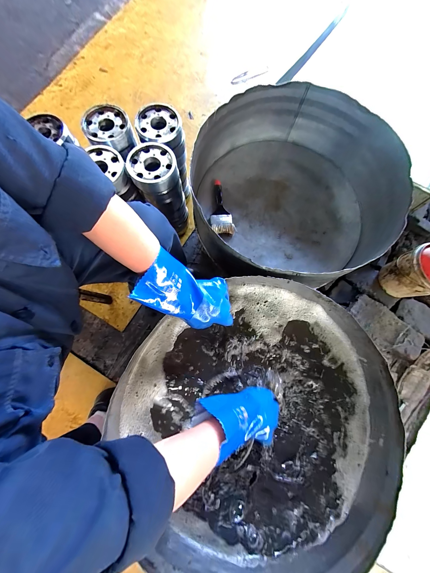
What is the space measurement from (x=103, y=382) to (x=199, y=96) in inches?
51.37

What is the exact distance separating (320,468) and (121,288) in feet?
2.658

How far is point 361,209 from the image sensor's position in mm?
678

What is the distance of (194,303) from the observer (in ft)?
1.308

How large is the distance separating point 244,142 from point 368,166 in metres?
0.404

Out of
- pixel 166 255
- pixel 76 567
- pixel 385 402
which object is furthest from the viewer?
pixel 385 402

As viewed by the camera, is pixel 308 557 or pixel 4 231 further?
pixel 308 557

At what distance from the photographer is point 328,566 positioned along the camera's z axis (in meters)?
0.376

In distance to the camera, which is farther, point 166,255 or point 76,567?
point 166,255

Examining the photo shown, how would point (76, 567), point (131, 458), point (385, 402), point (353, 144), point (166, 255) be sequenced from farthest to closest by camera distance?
point (353, 144) > point (385, 402) > point (166, 255) > point (131, 458) > point (76, 567)

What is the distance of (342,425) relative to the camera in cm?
48.1

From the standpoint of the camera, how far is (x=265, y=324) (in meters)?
0.530

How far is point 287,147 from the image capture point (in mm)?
747

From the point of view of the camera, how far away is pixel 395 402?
418 mm

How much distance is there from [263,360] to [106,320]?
60.4cm

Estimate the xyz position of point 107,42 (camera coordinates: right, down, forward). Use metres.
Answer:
(-0.524, -1.188, 1.008)

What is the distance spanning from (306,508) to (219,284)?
20.58 inches

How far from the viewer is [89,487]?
19.4 cm

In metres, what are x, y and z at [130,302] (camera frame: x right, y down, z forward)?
(-0.331, 0.062, 0.810)

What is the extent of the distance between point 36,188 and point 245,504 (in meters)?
0.673

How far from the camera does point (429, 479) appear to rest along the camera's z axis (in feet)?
2.384

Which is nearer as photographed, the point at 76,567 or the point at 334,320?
the point at 76,567

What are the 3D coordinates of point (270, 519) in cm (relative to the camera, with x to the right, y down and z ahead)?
(11.8, 49.8, 44.2)
